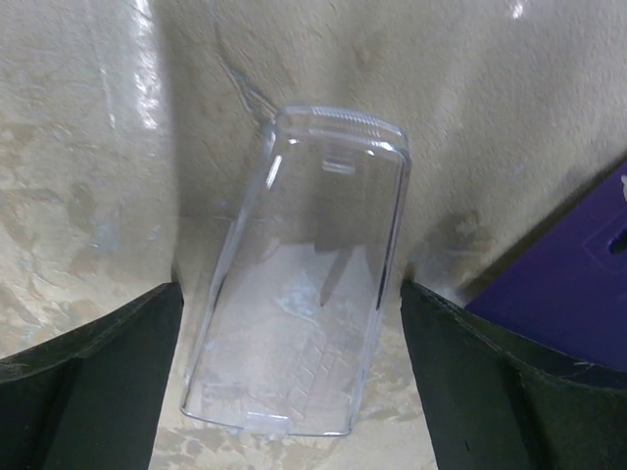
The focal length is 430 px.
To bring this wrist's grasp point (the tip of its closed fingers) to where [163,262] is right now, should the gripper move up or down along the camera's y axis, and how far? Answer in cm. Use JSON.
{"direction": "up", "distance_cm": 1.9}

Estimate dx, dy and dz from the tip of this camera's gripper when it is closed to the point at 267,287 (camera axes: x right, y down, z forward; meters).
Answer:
(-0.007, -0.009, 0.004)

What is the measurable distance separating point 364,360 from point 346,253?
0.061m

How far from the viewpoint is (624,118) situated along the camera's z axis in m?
0.112

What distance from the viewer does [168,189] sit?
4.93 inches

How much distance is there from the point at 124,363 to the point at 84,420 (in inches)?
0.76

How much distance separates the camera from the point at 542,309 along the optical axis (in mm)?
122

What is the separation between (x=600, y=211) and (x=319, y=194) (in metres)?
0.076

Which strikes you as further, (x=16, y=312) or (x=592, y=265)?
(x=16, y=312)

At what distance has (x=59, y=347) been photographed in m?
0.084

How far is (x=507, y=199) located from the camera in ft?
0.419

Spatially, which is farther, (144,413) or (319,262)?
(319,262)

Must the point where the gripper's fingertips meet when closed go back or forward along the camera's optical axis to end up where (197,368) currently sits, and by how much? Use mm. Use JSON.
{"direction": "forward", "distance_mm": 36}

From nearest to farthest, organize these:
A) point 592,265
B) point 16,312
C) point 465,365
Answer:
1. point 465,365
2. point 592,265
3. point 16,312

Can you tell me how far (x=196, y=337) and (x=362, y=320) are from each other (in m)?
0.067

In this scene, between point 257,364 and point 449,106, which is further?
point 257,364

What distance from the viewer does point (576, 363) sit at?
8.0 cm

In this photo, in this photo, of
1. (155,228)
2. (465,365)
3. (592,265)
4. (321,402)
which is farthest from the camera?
(321,402)

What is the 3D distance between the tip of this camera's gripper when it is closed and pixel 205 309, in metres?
0.034

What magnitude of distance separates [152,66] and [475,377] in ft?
0.337

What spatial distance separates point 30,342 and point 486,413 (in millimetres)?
178

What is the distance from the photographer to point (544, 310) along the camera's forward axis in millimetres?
122

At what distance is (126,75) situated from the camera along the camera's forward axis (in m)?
0.104

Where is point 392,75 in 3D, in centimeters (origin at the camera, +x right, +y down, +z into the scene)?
(1.9, -3.9, 10.5)

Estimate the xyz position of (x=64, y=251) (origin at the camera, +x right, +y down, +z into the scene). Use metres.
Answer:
(-0.085, 0.006, 0.140)

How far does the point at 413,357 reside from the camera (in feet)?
0.436

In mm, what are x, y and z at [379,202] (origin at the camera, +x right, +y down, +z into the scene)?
(19, -10, 128)
